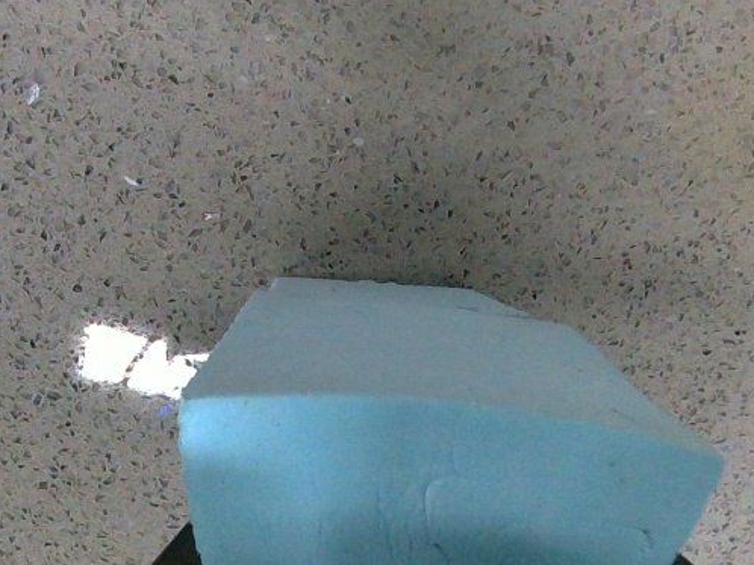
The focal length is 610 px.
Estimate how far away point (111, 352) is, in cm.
18.1
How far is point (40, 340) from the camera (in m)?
0.178
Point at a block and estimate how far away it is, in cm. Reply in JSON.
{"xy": [438, 494], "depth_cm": 6.7}
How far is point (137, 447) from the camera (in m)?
0.189
